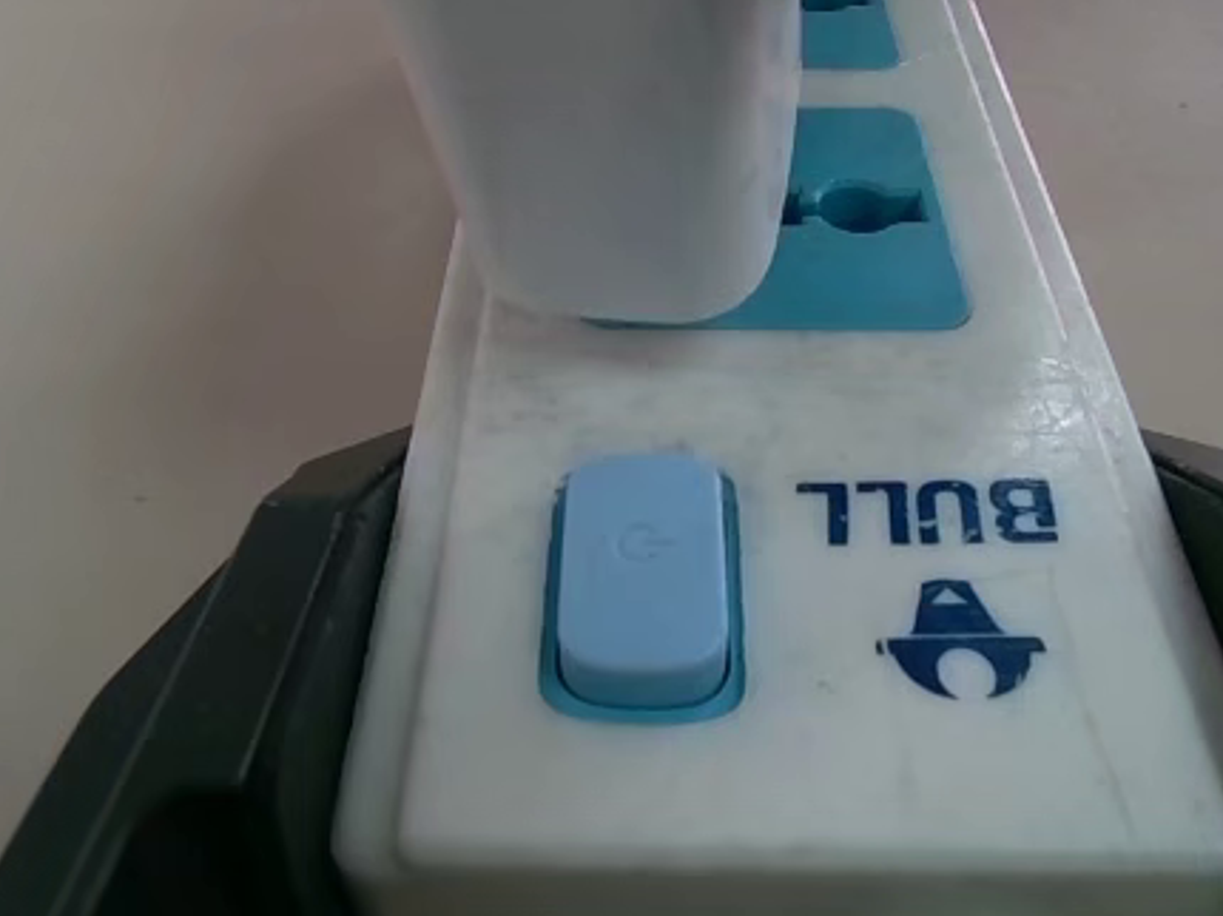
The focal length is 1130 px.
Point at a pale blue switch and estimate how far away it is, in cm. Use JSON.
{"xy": [644, 567], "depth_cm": 7.5}
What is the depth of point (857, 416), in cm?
8.4
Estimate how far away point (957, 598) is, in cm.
7.3
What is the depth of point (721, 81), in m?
0.072
